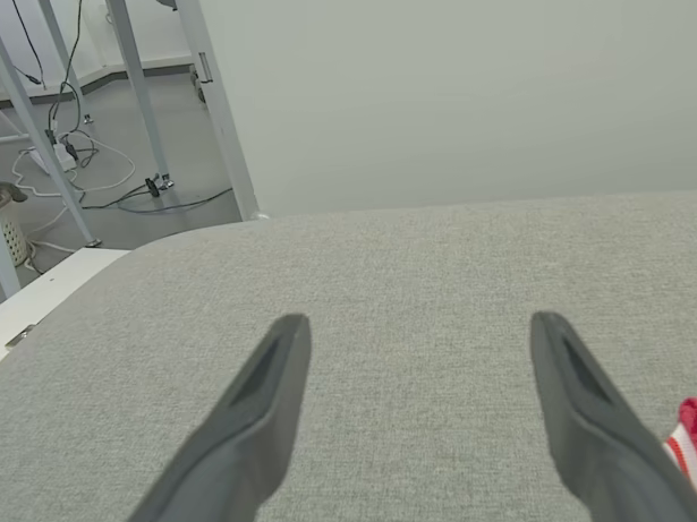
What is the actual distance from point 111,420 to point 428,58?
1.656ft

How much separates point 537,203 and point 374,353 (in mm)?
220

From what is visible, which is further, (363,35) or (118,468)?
(363,35)

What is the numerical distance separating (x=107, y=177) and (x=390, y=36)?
1526 millimetres

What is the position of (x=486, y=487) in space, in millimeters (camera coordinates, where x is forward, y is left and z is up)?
(215, -56, -92)

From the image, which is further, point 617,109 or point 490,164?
point 490,164

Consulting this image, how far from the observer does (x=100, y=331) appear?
39.0 centimetres

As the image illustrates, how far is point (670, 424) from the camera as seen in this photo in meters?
0.221

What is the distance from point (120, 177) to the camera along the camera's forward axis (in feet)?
6.149

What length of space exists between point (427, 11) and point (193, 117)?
1.903 meters

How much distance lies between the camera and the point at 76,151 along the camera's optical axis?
7.134 feet

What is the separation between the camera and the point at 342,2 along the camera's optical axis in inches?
24.44

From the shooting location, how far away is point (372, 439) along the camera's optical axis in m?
0.248

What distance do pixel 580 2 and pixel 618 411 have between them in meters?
0.598

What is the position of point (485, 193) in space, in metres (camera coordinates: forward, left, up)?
(0.699, -0.175, 0.087)

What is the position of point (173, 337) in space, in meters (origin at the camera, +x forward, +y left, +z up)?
(0.356, 0.109, -0.049)

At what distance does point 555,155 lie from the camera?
65.2cm

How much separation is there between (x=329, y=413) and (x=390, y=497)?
5.8 cm

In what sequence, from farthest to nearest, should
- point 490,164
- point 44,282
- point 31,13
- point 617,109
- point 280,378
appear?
point 31,13 → point 44,282 → point 490,164 → point 617,109 → point 280,378

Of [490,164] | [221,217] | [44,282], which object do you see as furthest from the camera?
[221,217]

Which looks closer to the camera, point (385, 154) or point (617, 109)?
point (617, 109)

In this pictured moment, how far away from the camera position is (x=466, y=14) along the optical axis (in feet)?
1.948

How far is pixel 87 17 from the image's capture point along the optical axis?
9.566 ft
